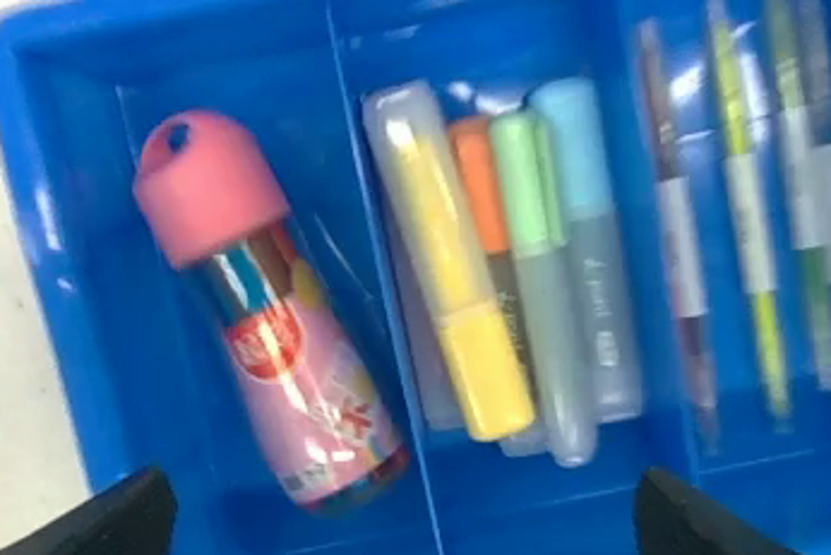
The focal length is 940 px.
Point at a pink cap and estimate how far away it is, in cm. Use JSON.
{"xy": [202, 186], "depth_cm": 29.1}
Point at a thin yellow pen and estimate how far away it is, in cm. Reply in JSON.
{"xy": [748, 198], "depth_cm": 33.1}
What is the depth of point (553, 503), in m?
0.353
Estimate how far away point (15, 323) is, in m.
0.347
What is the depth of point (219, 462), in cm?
34.4
